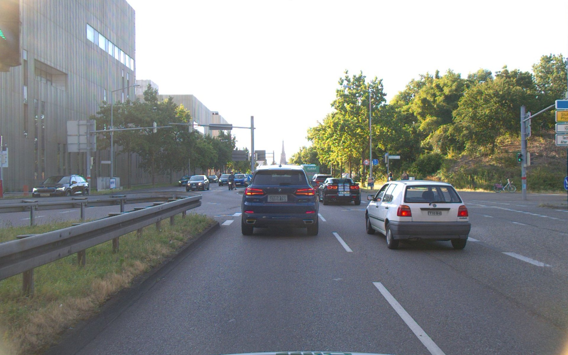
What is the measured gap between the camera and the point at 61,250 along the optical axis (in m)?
5.19

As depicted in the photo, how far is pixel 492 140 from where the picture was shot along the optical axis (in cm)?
4953

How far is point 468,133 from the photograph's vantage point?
48.7 m

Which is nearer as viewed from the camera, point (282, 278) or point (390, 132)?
point (282, 278)

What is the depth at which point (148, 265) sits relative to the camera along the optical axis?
7339 millimetres

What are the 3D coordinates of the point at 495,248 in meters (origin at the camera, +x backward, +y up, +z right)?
(-10.30, -1.52, 4.46)

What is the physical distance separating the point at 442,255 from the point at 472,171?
40992 mm

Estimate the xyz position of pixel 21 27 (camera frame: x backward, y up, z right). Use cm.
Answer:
(-438, 129, -245)

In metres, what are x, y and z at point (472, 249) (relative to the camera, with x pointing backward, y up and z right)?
(-9.70, -1.45, 3.74)

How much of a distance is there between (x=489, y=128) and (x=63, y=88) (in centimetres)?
4604

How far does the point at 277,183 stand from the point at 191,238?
91.2 inches

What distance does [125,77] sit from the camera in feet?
240

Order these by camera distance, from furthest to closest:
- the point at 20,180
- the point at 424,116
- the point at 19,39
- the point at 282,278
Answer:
the point at 424,116, the point at 20,180, the point at 282,278, the point at 19,39

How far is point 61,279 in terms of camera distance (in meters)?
5.96

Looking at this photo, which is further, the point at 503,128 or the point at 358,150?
the point at 358,150

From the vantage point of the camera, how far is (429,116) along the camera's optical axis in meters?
62.5

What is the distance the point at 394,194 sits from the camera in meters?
11.0

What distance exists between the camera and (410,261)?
880cm

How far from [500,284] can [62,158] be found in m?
52.6

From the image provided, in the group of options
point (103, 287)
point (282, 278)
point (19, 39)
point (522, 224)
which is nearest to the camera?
point (19, 39)

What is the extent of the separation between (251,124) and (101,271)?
1390 inches

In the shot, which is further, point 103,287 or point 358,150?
point 358,150

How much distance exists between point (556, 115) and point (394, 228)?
15.2 meters
